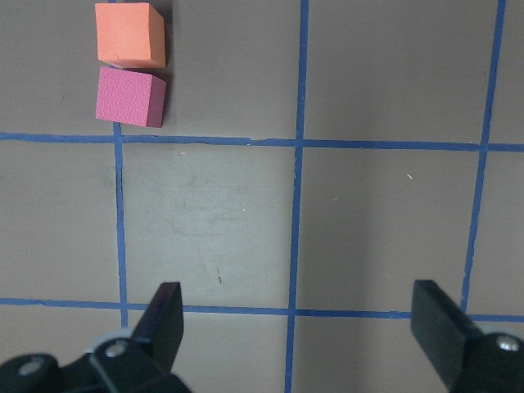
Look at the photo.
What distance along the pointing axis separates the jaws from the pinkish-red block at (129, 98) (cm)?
30 cm
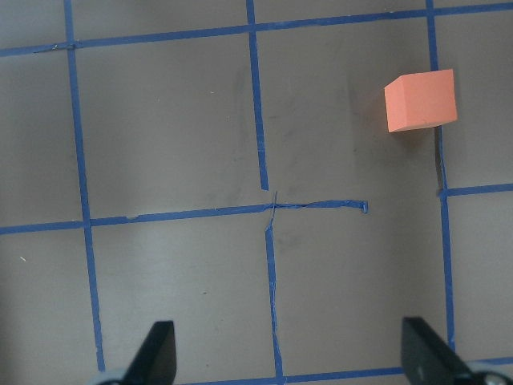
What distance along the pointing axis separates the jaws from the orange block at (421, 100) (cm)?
29 cm
